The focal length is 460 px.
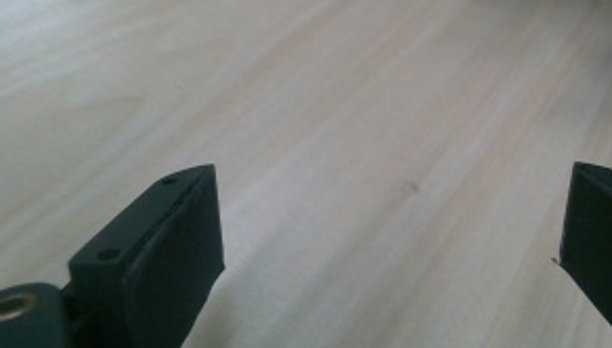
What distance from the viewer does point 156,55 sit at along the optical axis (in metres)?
0.17

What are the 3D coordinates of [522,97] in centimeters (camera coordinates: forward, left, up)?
(18.3, -9.1, 3.2)

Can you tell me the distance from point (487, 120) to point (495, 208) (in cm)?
4.0

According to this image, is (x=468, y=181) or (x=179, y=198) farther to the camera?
(x=468, y=181)

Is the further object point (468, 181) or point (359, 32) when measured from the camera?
point (359, 32)

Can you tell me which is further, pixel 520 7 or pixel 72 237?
pixel 520 7

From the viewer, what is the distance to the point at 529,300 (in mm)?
134

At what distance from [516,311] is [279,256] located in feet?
0.24

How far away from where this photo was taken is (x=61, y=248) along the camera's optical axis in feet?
0.41

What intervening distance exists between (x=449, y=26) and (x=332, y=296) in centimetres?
13.9

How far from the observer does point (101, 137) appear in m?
0.14

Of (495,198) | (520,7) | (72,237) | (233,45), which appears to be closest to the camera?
(72,237)

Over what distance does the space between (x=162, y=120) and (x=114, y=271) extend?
0.306 feet

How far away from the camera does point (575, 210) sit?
87 millimetres

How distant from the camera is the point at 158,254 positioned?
0.07 m

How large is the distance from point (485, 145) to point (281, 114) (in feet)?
0.25

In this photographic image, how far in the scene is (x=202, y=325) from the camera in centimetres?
11.9

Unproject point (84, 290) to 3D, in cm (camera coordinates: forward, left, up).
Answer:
(6.6, 3.0, -1.6)

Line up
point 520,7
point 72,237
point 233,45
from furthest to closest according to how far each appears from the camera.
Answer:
1. point 520,7
2. point 233,45
3. point 72,237

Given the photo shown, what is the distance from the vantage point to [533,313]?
13.2 centimetres

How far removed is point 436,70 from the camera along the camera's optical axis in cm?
18.3

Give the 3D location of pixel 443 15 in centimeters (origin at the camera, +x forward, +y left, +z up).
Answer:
(20.4, -6.4, 7.4)

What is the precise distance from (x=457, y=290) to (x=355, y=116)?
69mm
